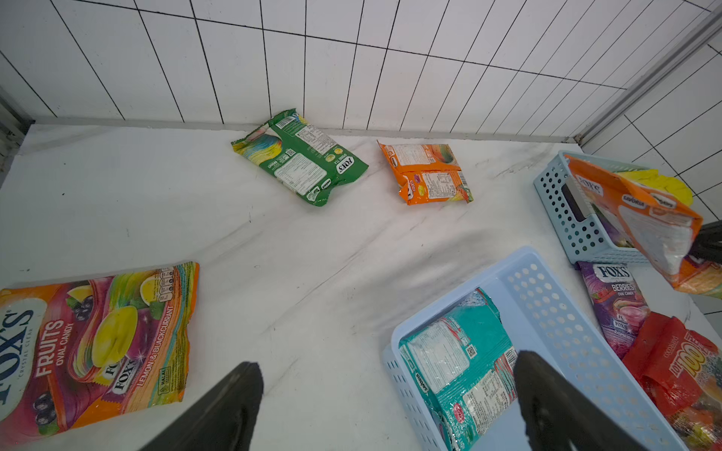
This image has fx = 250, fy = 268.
The surface at (524, 236) closer than the worktop seen at (273, 253)? Yes or no?
=> No
The surface at (187, 108) closer than the surface at (260, 349)? Yes or no?
=> No
The surface at (128, 20) closer than the surface at (650, 93)? Yes or no?
=> Yes
The surface at (603, 103) closer than the surface at (114, 170)? Yes or no?
=> No
Between the worktop seen at (273, 253) and the surface at (650, 93), what's the distance in millimeters? Roughly is fine. Number only.
=> 860
